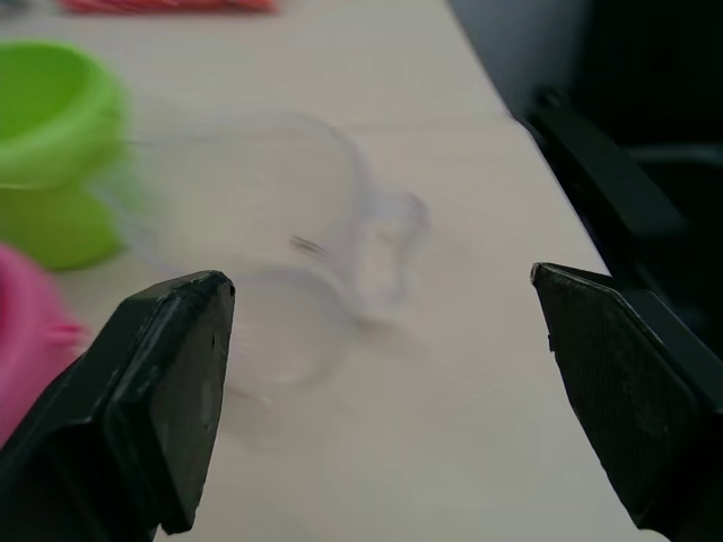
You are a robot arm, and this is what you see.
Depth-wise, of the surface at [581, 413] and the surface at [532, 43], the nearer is the surface at [581, 413].
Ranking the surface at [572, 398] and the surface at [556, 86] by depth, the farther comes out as the surface at [556, 86].
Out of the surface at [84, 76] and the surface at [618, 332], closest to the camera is the surface at [618, 332].
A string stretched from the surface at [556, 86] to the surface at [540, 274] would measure 90.4 cm.
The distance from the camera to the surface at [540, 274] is 10.0 cm.
